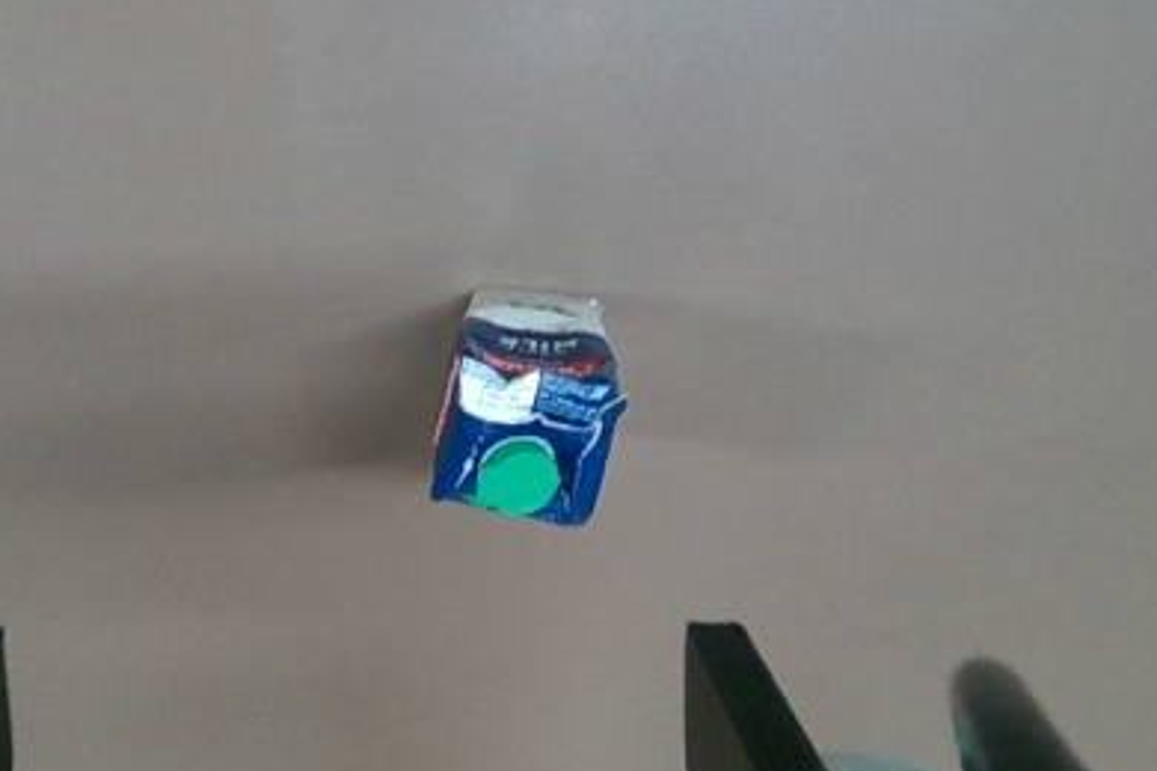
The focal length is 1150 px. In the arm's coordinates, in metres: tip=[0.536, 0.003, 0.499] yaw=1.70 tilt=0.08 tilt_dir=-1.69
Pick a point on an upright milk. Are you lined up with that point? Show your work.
Upright milk: pixel (529, 407)
Going straight down, the gripper lands at: (465, 246)
Error right in the picture ≈ 0.033 m
Error up in the picture ≈ -0.043 m
Picture right, in the arm's axes = (cos(yaw), sin(yaw)) = (cos(1.70), sin(1.70)) = (-0.129, 0.992)
Picture up, in the arm's axes = (-sin(yaw), cos(yaw)) = (-0.992, -0.129)
Move = error right × picture right + error up × picture up = 0.033 × (-0.129, 0.992) + (-0.043) × (-0.992, -0.129) = (0.038, 0.038) m
Goal = tip + move = (0.536, 0.003) + (0.038, 0.038) = (0.574, 0.041) m
Length of the move = √(0.038² + 0.038²) = 0.054 m
Lined up (within 0.02 m)? 0.054 ≥ 0.02, so no
